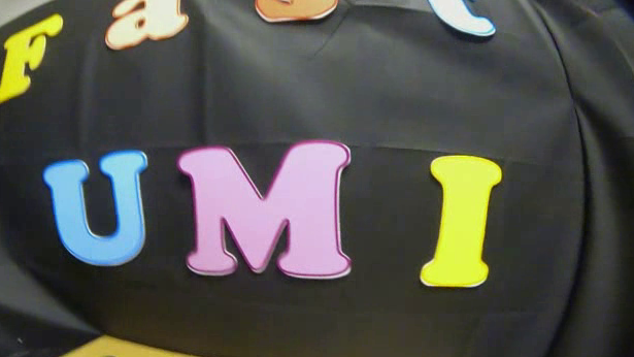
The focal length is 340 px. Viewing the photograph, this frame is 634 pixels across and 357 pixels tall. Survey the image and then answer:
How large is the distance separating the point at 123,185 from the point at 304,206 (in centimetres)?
44.6

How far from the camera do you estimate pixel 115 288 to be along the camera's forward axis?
73.9cm

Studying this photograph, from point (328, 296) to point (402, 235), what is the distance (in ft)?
0.727

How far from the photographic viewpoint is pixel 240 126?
69.5cm

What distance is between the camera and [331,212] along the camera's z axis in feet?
2.217

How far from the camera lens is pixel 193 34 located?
27.74 inches

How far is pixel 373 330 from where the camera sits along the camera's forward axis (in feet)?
2.223

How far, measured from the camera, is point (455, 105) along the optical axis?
674 mm

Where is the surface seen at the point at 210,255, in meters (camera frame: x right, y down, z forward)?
(-0.239, 0.196, 0.699)

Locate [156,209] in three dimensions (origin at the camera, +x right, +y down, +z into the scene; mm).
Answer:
(-379, 76, 712)

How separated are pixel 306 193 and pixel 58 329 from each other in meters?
0.930

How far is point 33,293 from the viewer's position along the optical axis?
0.683m

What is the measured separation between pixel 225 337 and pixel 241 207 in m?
0.394

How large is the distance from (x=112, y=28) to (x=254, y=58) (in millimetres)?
450

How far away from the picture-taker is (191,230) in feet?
2.318

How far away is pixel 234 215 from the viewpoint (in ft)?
2.267

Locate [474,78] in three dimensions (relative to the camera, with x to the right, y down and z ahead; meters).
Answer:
(0.374, -0.273, 0.670)

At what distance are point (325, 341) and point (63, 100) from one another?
39.64 inches
